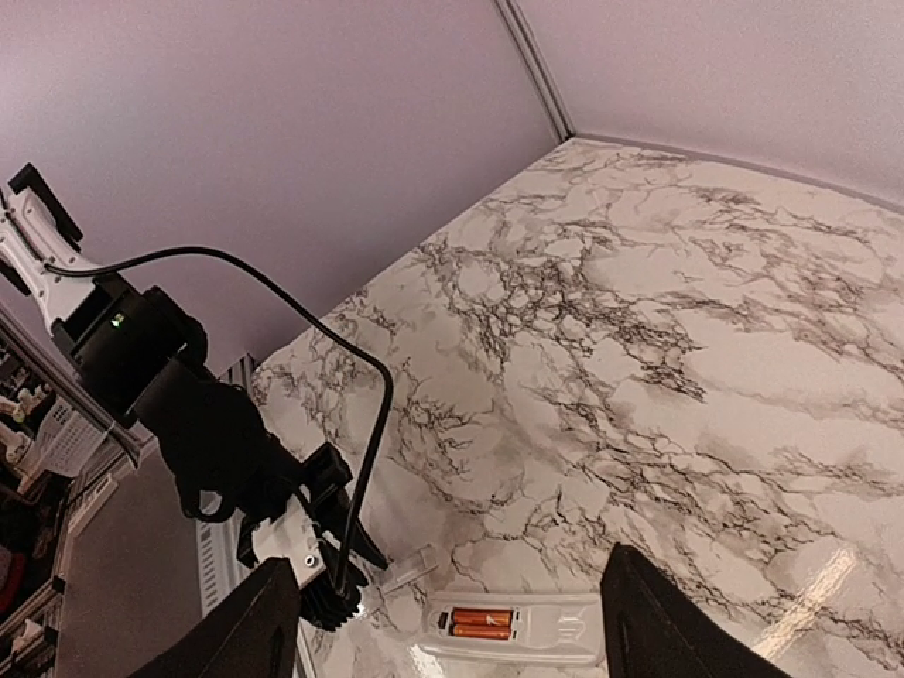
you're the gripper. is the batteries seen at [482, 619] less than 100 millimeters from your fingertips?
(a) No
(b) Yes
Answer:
a
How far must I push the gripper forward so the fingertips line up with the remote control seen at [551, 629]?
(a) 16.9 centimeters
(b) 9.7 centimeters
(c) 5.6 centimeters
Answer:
b
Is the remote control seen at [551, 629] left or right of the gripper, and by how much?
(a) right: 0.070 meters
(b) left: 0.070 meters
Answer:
a
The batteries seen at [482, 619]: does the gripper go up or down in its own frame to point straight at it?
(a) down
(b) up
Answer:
a
